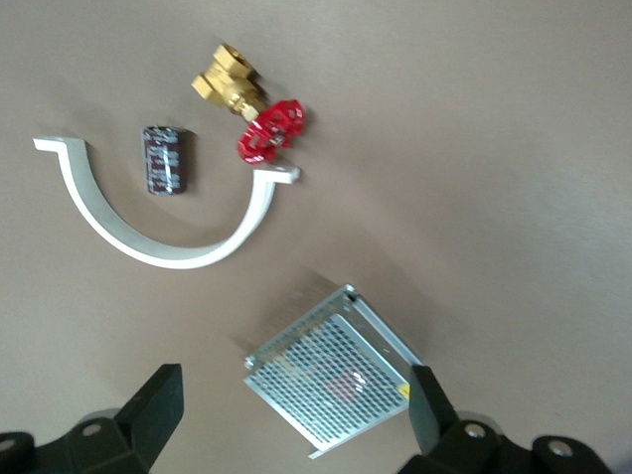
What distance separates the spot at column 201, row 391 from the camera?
38.6 centimeters
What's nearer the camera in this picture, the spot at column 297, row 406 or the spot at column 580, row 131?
The spot at column 580, row 131
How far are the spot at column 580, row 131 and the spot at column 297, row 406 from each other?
29.8 centimeters
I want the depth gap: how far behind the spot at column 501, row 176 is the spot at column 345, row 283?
5.0 centimeters
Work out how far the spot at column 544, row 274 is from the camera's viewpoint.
28.6 centimeters
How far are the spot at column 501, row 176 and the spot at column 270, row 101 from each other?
16.9 centimeters
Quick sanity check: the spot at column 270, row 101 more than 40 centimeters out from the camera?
No
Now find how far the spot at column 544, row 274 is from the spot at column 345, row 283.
15.1 centimeters
